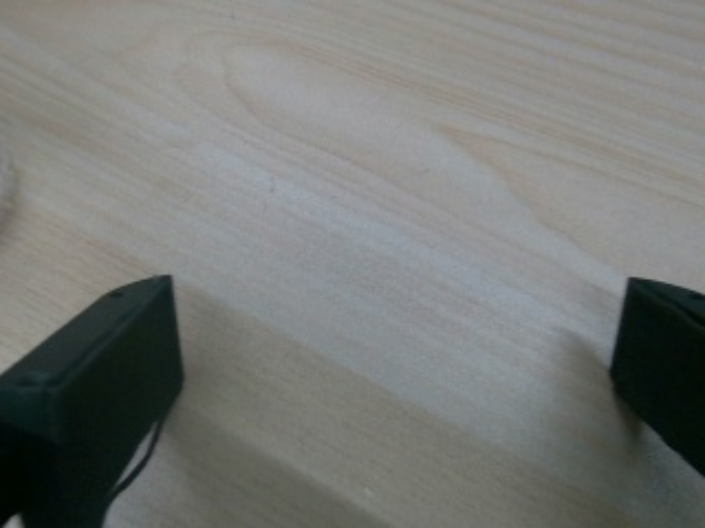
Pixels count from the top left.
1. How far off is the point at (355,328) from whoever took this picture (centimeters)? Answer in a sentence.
The camera sees the point at (355,328) at a depth of 10.3 centimeters.
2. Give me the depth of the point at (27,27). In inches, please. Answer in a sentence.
Measured from the camera, the point at (27,27) is 5.9 inches away.
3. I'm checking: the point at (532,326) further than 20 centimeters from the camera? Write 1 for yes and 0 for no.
0
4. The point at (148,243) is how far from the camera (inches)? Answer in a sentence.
The z-distance from the camera to the point at (148,243) is 4.4 inches.
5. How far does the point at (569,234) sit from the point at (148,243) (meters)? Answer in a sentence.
Between the point at (148,243) and the point at (569,234), the distance is 0.100 meters.
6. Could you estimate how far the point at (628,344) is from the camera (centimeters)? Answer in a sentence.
Looking through the camera, the point at (628,344) is about 8.0 centimeters away.
